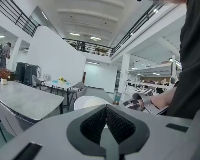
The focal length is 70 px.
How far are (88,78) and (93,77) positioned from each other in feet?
1.555

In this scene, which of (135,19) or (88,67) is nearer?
(135,19)

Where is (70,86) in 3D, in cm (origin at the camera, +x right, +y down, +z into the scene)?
(-78.6, 19.5, 175.4)

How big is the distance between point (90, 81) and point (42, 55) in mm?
4038

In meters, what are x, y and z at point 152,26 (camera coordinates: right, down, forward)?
(1.296, -1.300, 1.098)

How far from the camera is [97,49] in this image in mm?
5062

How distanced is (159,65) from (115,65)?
5.058m

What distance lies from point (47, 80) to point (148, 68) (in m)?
4.353

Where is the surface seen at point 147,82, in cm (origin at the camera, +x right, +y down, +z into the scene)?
(114.4, 9.7, 142.9)

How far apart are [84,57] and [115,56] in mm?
1956

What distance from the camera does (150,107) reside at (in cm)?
19.5

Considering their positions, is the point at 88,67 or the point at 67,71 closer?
the point at 67,71

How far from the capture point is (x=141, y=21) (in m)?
1.683

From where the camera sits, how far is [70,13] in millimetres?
4072

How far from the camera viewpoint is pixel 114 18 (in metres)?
4.205

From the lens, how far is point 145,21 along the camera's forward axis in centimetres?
149.9

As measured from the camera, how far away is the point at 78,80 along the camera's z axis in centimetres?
346.8

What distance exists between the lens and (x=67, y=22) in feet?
17.209

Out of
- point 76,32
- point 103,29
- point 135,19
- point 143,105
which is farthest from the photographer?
point 76,32

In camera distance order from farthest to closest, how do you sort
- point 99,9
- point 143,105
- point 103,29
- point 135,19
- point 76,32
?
point 76,32, point 103,29, point 99,9, point 135,19, point 143,105

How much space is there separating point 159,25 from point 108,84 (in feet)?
18.083

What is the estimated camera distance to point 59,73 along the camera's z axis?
3279mm

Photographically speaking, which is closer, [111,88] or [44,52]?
[44,52]
